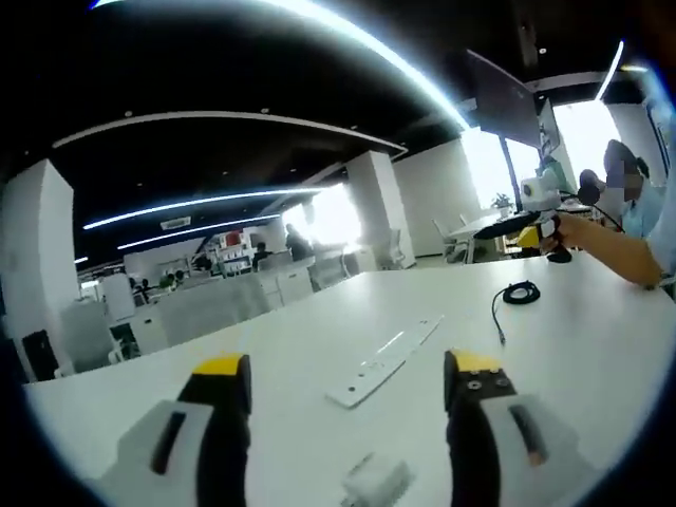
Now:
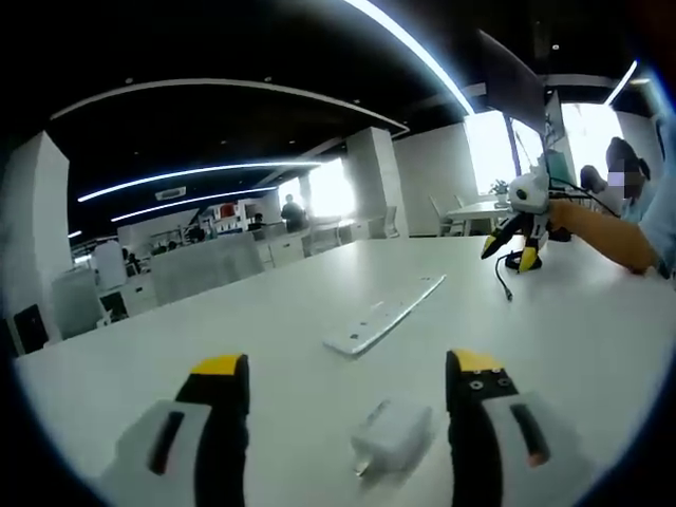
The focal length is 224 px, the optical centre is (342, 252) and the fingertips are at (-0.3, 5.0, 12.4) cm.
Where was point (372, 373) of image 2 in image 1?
[366, 424]
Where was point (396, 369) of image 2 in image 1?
[388, 420]
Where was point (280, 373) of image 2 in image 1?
[286, 422]
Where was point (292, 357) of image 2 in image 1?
[296, 407]
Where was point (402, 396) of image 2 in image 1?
[388, 450]
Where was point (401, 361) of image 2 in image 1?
[393, 412]
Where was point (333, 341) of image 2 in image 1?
[333, 393]
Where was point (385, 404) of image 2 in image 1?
[369, 457]
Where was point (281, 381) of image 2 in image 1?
[287, 429]
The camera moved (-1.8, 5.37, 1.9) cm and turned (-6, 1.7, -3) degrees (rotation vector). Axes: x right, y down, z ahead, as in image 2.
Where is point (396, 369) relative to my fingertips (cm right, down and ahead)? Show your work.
Same point in image 1: (388, 420)
Lens distortion: too large to triangulate
Estimated depth ≈ 20.0 cm
Right of the camera ≈ 5.5 cm
Down from the camera ≈ 11.8 cm
Offset = (right, down, depth) - fingertips = (5.5, 11.8, 20.0) - (-0.3, 5.0, 12.4) = (5.8, 6.8, 7.6) cm
Between the fingers? no
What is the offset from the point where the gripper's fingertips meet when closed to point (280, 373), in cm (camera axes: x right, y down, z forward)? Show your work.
Same point in image 1: (286, 422)
Lens distortion: too large to triangulate
Estimated depth ≈ 21.8 cm
Right of the camera ≈ -7.0 cm
Down from the camera ≈ 13.6 cm
Offset = (right, down, depth) - fingertips = (-7.0, 13.6, 21.8) - (-0.3, 5.0, 12.4) = (-6.7, 8.6, 9.4) cm
Between the fingers? no
